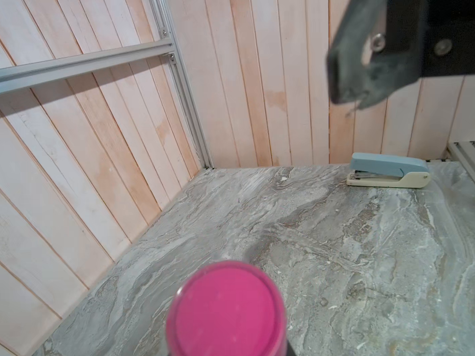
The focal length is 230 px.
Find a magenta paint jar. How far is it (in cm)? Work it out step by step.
Location: (225, 320)
Edge pixels: (166, 332), (285, 332)
Apparent size = 285 − 166 = 119 px
True size ≈ 3.2 cm
Depth = focal length × true size / apparent size = 230 × 3.2 / 119 = 6.2 cm
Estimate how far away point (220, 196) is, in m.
0.642
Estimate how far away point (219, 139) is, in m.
0.788
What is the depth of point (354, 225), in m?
0.434
